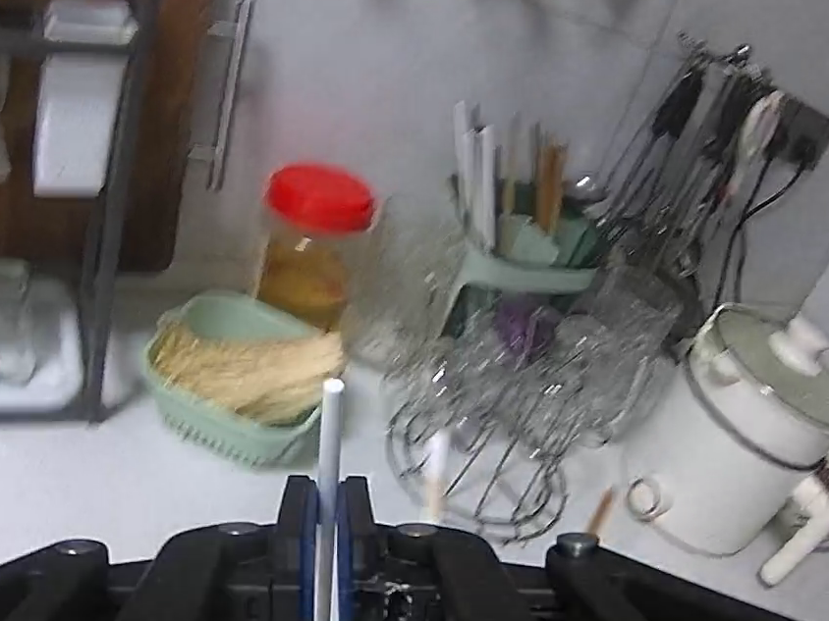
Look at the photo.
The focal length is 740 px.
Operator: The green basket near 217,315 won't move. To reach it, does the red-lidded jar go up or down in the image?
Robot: Down
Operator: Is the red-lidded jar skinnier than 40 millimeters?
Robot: Nope
